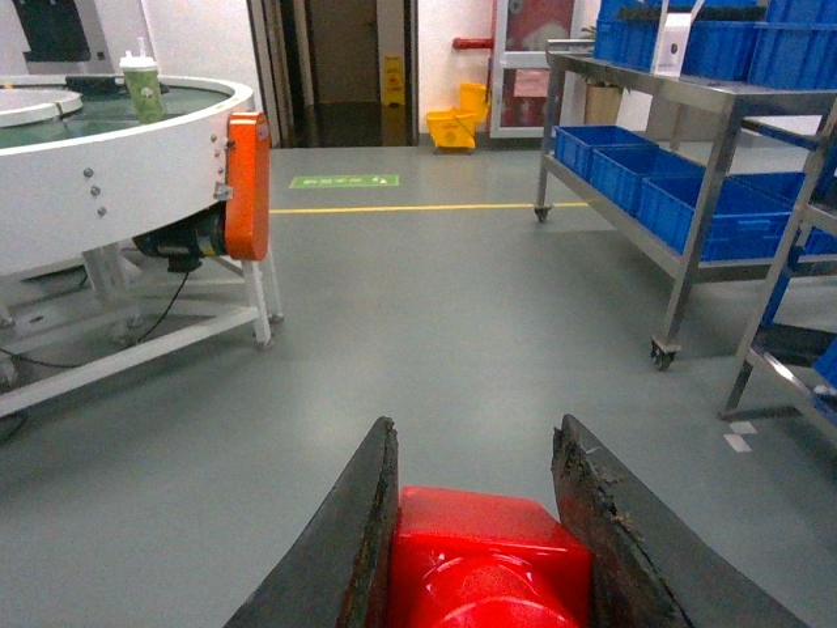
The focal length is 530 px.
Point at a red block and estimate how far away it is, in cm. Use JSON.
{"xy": [484, 564], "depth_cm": 7.4}
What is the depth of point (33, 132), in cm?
142.5
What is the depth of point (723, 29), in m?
1.76
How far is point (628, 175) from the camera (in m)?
2.04
